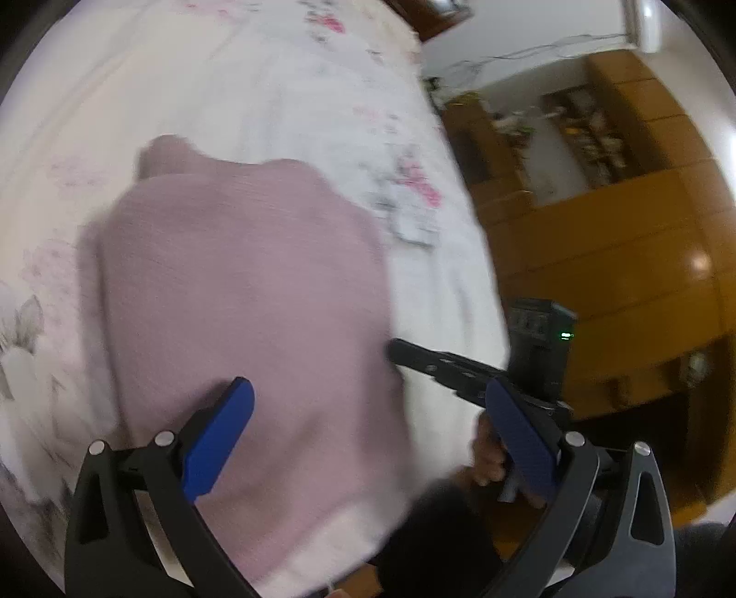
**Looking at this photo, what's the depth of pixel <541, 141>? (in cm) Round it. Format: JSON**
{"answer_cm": 187}

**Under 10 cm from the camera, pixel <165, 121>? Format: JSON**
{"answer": false}

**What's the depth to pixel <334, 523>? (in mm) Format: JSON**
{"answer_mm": 183}

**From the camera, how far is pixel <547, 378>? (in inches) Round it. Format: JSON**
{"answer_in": 8}

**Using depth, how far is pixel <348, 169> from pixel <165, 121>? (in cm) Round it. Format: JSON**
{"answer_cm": 25}

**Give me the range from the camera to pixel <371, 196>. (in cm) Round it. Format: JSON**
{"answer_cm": 37}

